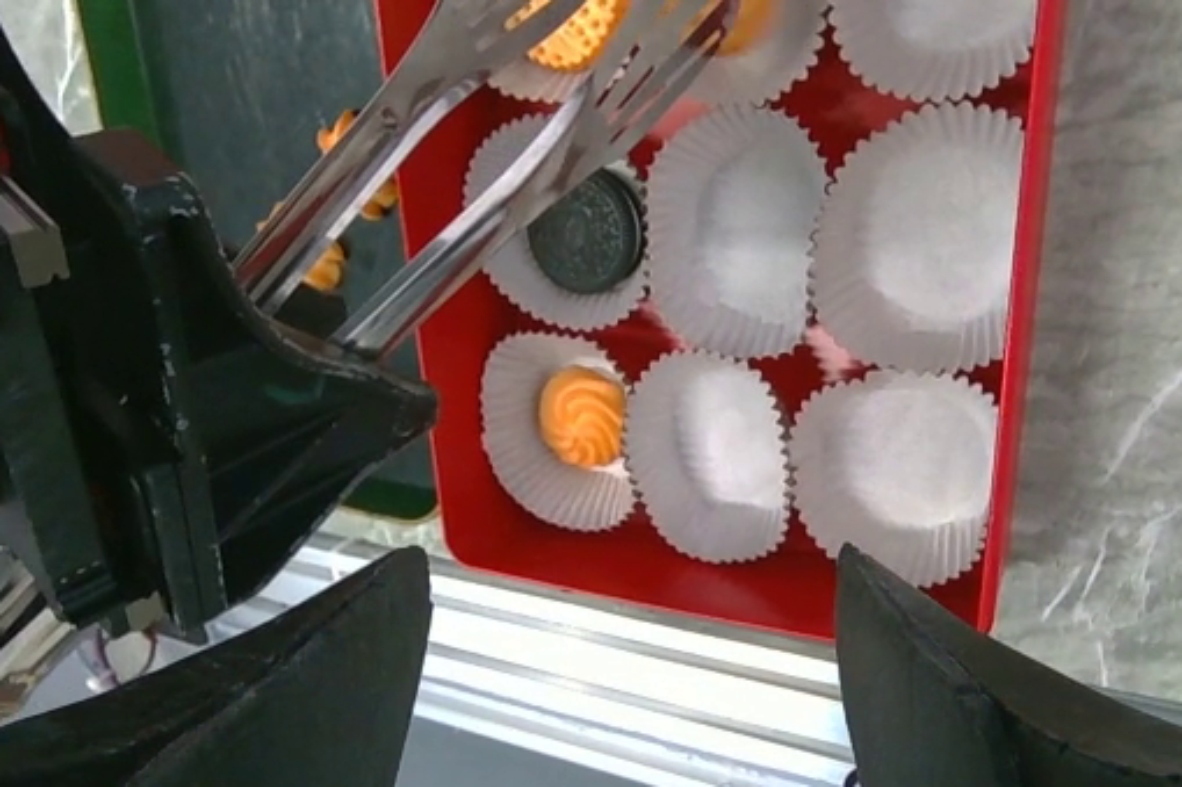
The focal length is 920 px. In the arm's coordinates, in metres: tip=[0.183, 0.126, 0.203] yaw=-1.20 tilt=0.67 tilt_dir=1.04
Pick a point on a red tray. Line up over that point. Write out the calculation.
Red tray: at (776, 593)
Where the gripper would land: (883, 344)
Offset right in the picture ~ -0.026 m
Offset up in the picture ~ -0.090 m
Picture right, in the arm's axes = (cos(yaw), sin(yaw)) = (cos(-1.20), sin(-1.20)) = (0.362, -0.932)
Picture up, in the arm's axes = (-sin(yaw), cos(yaw)) = (0.932, 0.362)
Move = offset right * picture right + offset up * picture up = -0.026 * (0.362, -0.932) + (-0.090) * (0.932, 0.362) = (-0.093, -0.008) m
Target = tip + move = (0.183, 0.126) + (-0.093, -0.008) = (0.090, 0.118) m
Distance to move = sqrt((-0.093)**2 + (-0.008)**2) = 0.093 m
Lined up to begin with (within 0.02 m)? 0.093 >= 0.02, so no
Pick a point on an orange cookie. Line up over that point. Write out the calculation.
Orange cookie: at (581, 407)
Where the gripper would land: (883, 344)
Offset right in the picture ~ -0.117 m
Offset up in the picture ~ -0.039 m
Picture right, in the arm's axes = (cos(yaw), sin(yaw)) = (cos(-1.20), sin(-1.20)) = (0.362, -0.932)
Picture up, in the arm's axes = (-sin(yaw), cos(yaw)) = (0.932, 0.362)
Move = offset right * picture right + offset up * picture up = -0.117 * (0.362, -0.932) + (-0.039) * (0.932, 0.362) = (-0.079, 0.095) m
Target = tip + move = (0.183, 0.126) + (-0.079, 0.095) = (0.104, 0.221) m
Distance to move = sqrt((-0.079)**2 + 0.095**2) = 0.124 m
Lined up to begin with (within 0.02 m)? 0.124 >= 0.02, so no
